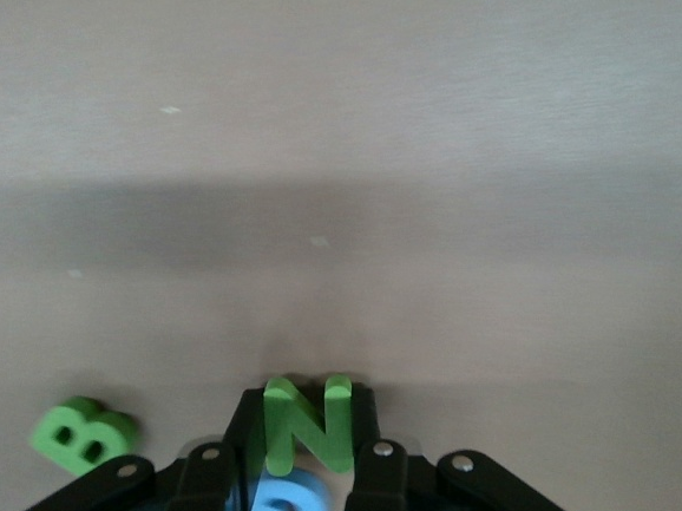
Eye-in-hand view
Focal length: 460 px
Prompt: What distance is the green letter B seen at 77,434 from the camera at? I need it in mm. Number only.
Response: 160

